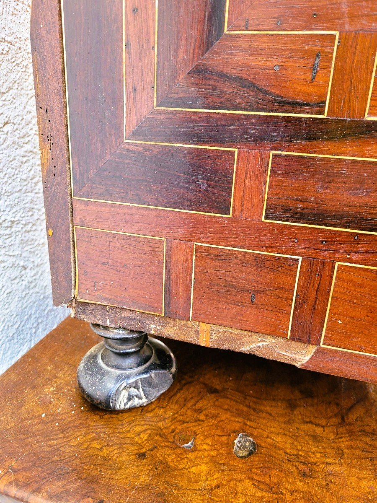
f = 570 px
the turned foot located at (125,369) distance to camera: 31.6 centimetres
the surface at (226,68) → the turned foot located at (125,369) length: 16.9 centimetres
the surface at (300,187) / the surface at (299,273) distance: 4.0 centimetres
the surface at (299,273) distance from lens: 26.4 centimetres
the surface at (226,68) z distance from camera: 25.0 centimetres
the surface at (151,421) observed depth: 30.1 centimetres
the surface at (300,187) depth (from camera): 25.4 centimetres
